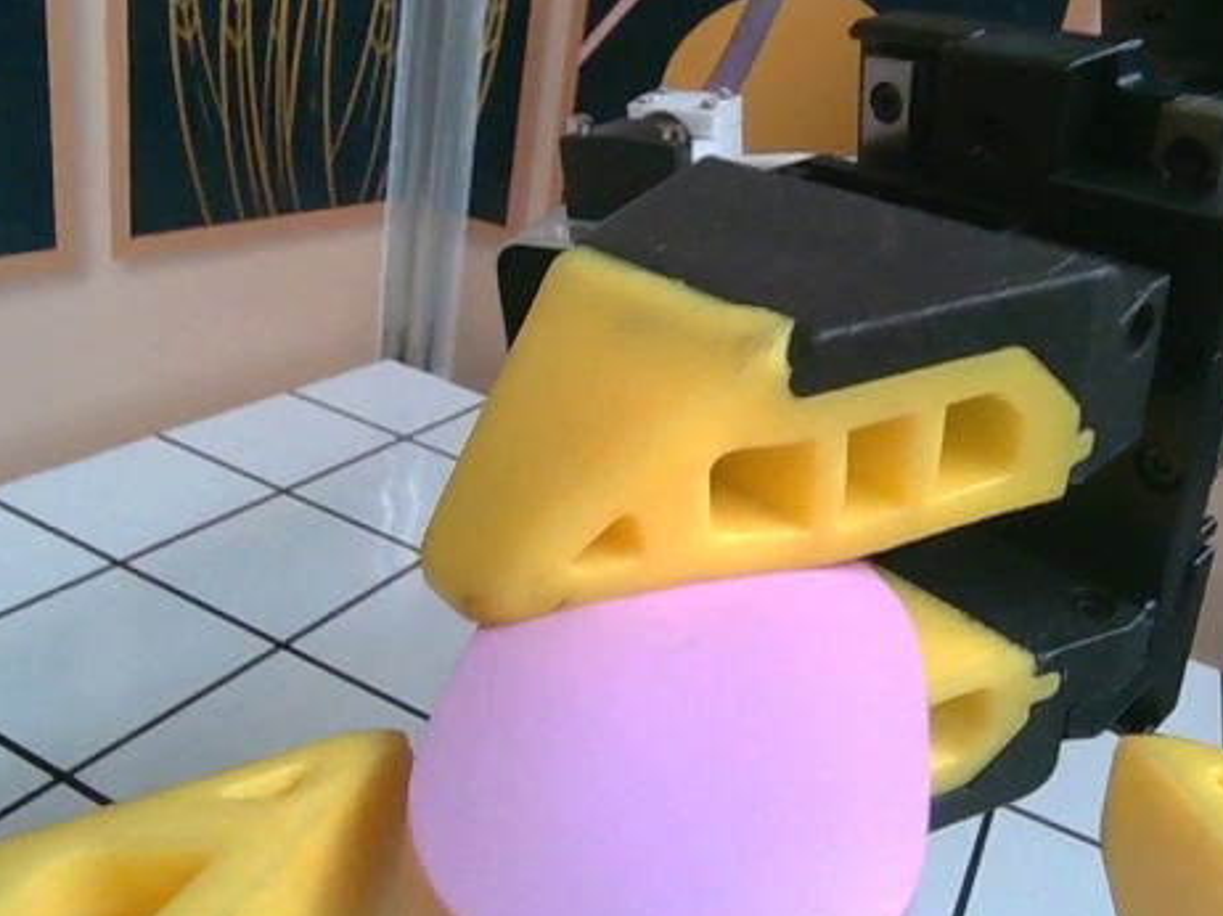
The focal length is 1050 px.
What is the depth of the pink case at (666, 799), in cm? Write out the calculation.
Actual span ≈ 3.9 cm
Endpoints: (411, 799), (927, 799)
Apparent span = 927 - 411 = 516 px
Distance = focal length × actual span / apparent span = 1050 × 3.9 / 516 = 7.9 cm
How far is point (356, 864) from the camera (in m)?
0.078
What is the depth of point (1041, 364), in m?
0.104
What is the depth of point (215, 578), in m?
0.489
